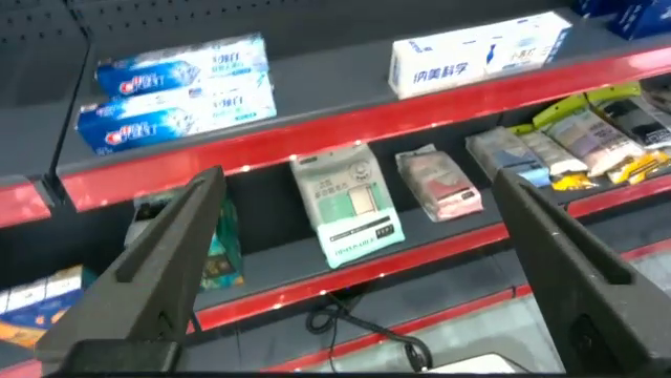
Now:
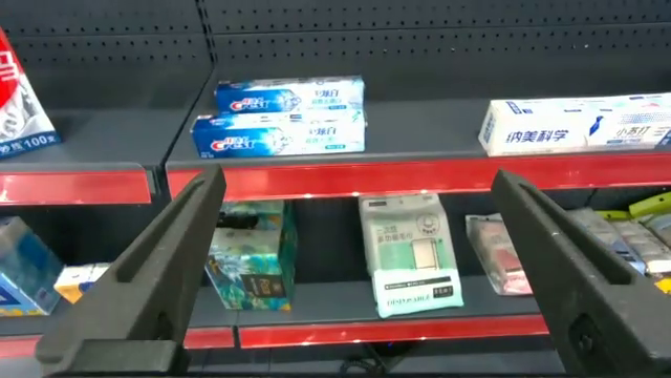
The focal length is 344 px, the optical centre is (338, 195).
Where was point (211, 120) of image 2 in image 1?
[97, 110]
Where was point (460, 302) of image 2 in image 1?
[402, 237]
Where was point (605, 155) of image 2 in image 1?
[504, 81]
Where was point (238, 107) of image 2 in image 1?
[129, 89]
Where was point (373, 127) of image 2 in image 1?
[281, 88]
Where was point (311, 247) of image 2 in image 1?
[252, 216]
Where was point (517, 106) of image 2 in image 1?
[417, 45]
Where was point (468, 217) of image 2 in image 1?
[397, 156]
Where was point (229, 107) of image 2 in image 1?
[118, 90]
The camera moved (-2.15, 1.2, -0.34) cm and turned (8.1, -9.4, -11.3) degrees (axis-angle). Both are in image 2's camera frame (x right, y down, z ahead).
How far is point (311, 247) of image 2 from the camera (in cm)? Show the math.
In image 1: (252, 216)
Lens distortion: small
Without the rotation = (252, 216) rotated by (-8.1, 9.4, 11.3) degrees = (302, 252)
Shift in x = 302 - 311 = -9 px, too small to triangulate
Depth by eye ≈ 80.5 cm
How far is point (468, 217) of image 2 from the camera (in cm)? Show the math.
In image 1: (397, 156)
Lens distortion: small
Without the rotation = (397, 156) rotated by (-8.1, 9.4, 11.3) degrees = (459, 222)
Shift in x = 459 - 468 = -9 px, too small to triangulate
Depth by eye ≈ 82.8 cm
